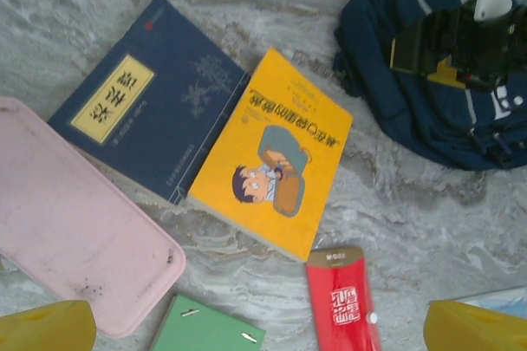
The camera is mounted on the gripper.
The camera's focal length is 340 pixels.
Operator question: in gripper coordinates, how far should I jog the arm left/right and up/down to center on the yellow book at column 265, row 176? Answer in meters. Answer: right 0.008, down 0.070
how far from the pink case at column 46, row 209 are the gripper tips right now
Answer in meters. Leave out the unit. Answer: 0.227
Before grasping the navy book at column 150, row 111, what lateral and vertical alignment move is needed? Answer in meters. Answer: left 0.105, up 0.000
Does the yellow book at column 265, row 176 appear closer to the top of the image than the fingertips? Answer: yes
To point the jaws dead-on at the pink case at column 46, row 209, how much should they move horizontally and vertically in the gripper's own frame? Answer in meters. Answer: left 0.160, down 0.050
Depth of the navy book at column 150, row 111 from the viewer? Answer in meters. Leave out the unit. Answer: 0.330
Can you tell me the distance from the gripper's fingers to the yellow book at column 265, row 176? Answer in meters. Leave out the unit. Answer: 0.275
